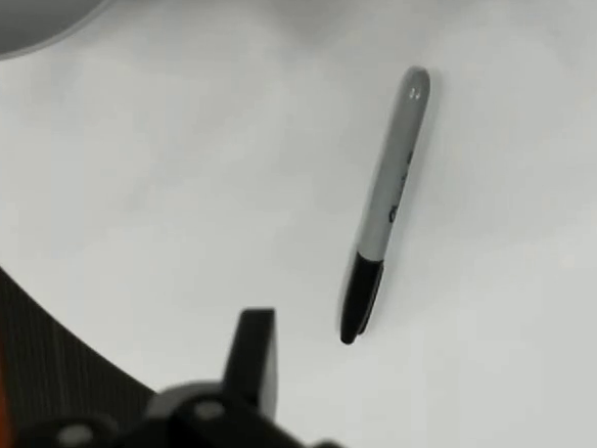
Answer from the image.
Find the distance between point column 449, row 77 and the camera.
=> 30.2 centimetres
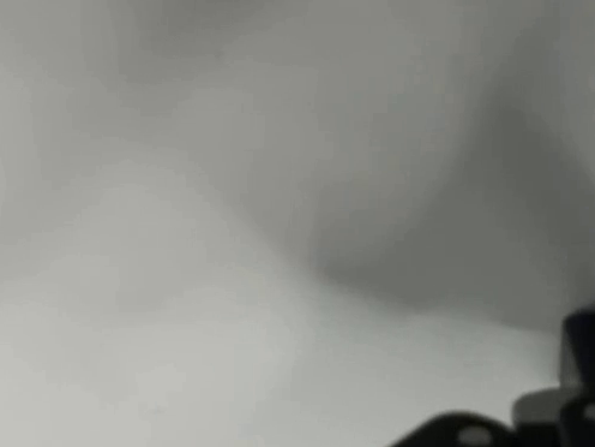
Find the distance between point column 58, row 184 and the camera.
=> 16.1 centimetres
